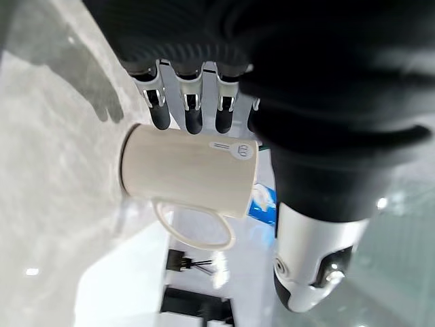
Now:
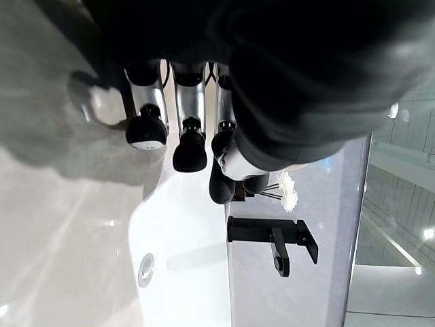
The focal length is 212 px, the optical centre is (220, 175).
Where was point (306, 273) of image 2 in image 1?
out of view
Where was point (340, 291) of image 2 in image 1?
out of view
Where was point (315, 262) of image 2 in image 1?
out of view
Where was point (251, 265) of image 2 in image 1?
out of view
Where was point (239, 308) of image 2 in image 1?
out of view
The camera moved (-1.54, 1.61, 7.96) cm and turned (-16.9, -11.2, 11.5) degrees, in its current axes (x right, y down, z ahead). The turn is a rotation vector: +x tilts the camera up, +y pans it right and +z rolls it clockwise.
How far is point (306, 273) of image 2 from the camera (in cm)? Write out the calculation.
In image 1: out of view, so can't triangulate
Depth by eye ≈ 58.4 cm
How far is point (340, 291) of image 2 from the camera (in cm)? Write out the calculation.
In image 1: out of view, so can't triangulate
Depth by eye ≈ 58.6 cm
